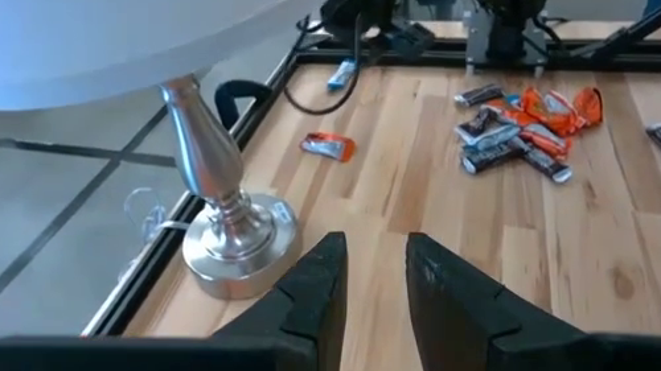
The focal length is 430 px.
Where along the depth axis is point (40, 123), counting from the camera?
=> 263.2 centimeters.
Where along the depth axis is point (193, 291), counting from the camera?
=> 46.7 centimeters.
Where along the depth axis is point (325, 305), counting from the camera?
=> 6.8 centimeters.
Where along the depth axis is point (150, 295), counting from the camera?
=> 47.1 centimeters.
